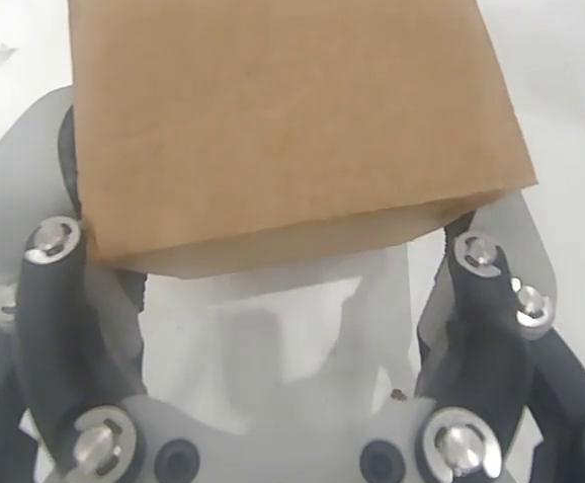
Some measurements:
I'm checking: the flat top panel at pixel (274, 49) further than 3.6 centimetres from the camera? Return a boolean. True
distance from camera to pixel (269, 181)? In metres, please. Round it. ~0.08 metres.
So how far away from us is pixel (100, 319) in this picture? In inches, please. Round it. ~3 inches.
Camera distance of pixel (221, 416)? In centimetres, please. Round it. ~17 centimetres.
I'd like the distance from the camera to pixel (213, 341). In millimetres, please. ~175 millimetres.
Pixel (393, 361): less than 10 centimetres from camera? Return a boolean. False
